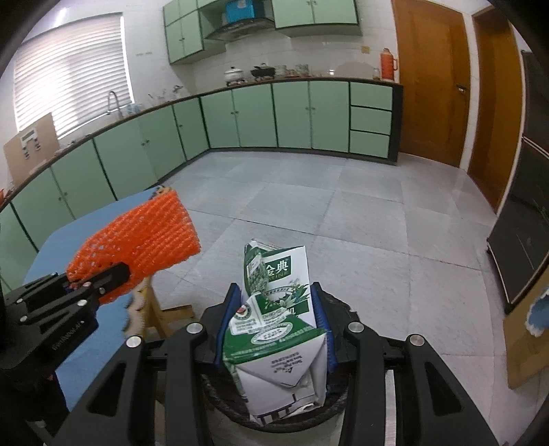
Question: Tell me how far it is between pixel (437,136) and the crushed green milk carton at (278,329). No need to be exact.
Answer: That's roughly 262 centimeters.

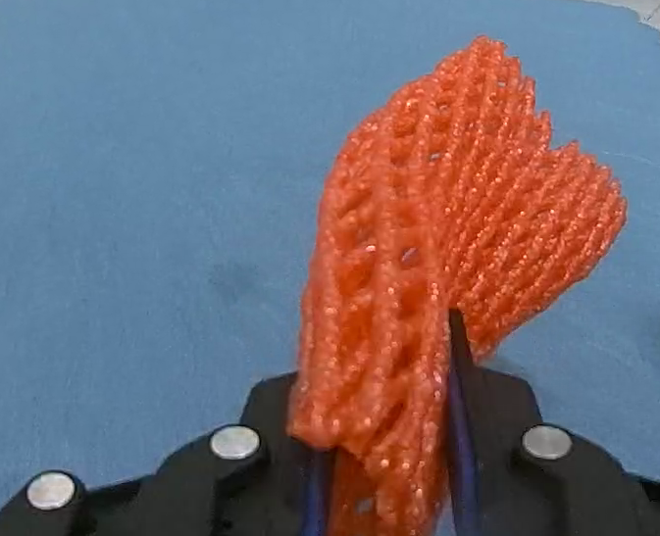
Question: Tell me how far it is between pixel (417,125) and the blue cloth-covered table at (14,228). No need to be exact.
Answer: That's roughly 19 centimeters.

